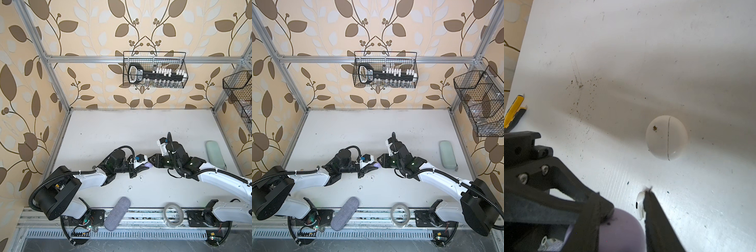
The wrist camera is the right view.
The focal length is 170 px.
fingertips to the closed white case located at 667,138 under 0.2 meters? yep
